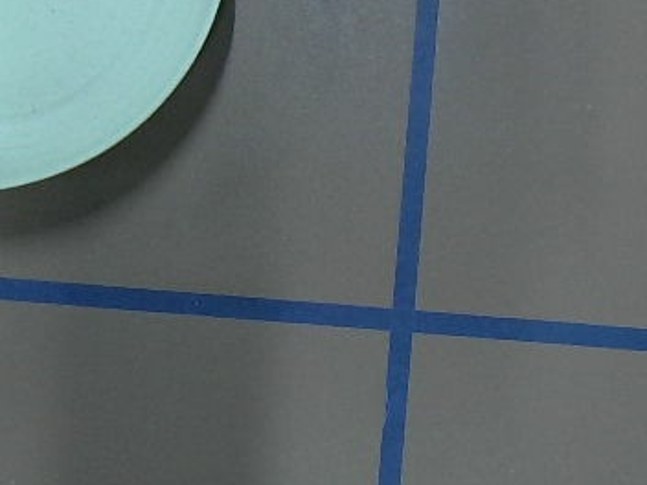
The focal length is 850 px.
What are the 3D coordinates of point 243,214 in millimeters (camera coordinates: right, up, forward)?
(-36, 13, 385)

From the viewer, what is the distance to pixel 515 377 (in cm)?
37.3

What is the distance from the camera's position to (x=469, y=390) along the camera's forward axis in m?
0.373

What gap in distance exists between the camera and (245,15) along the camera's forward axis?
15.61 inches

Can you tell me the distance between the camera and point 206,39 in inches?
15.57

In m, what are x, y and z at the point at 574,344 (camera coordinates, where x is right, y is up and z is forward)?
(0.112, -0.046, 0.374)

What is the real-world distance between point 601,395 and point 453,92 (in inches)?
6.00

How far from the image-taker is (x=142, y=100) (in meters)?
0.374

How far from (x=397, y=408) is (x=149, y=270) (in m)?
0.127

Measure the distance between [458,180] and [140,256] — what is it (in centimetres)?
14.7

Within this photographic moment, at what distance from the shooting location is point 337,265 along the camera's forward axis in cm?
38.1

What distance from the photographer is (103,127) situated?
374mm

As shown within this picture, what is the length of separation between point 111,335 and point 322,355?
95 mm

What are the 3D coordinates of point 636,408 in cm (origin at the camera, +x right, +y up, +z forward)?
(14.0, -7.4, 37.0)

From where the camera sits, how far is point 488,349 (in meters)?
0.375

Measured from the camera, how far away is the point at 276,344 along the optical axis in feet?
1.241

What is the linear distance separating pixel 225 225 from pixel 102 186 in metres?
0.058

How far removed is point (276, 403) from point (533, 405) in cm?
11.5
